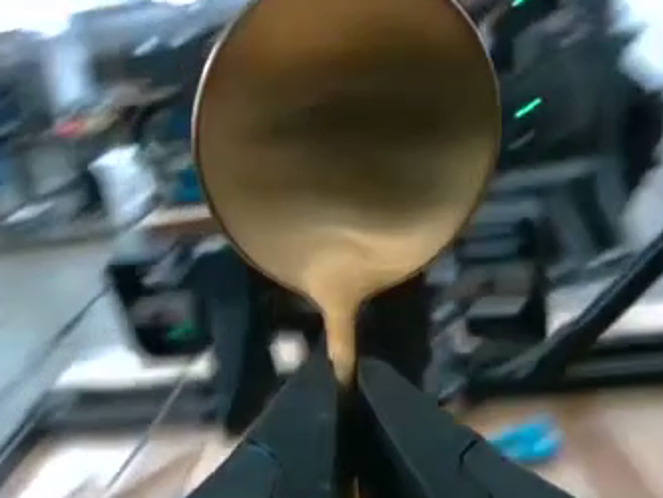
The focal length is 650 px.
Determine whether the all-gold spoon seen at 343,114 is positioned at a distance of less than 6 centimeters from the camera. no
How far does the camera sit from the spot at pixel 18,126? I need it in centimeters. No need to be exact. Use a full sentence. The z-distance from the camera to the spot at pixel 18,126 is 463 centimeters.
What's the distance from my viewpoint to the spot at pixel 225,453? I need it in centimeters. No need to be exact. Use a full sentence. Measured from the camera, the spot at pixel 225,453 is 57 centimeters away.
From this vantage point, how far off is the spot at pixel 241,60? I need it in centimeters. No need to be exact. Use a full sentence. The depth of the spot at pixel 241,60 is 11 centimeters.
